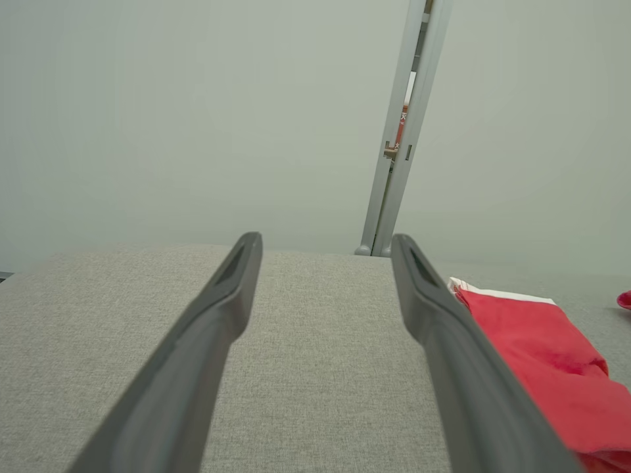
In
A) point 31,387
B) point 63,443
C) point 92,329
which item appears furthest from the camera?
point 92,329

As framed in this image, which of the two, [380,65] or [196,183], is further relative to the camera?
[196,183]

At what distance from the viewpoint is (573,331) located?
29.5 cm

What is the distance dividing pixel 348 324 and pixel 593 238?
871 mm

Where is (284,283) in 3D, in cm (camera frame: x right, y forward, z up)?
(-3.8, 39.3, -5.7)

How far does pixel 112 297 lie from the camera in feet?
1.11

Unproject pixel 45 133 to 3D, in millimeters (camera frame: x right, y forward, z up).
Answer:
(-573, 657, 220)

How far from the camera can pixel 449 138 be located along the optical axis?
0.70 metres

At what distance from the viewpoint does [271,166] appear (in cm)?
71.3

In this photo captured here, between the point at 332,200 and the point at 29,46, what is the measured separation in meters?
0.68

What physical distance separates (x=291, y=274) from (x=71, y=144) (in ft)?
2.00

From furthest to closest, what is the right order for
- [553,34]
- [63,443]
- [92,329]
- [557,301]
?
1. [553,34]
2. [557,301]
3. [92,329]
4. [63,443]

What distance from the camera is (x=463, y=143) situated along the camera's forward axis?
712 mm

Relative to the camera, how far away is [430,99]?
66.9 cm

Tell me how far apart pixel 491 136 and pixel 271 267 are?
595mm

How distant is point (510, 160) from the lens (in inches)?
28.84

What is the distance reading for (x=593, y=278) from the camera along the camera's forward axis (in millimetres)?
548

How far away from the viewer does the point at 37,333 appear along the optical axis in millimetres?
286

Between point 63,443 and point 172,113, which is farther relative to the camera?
point 172,113

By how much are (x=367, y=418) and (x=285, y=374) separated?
73 millimetres

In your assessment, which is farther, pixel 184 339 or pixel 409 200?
pixel 409 200

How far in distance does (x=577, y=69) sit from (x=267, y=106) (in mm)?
665

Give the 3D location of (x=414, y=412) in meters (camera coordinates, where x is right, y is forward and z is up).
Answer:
(0.078, 0.256, -0.139)
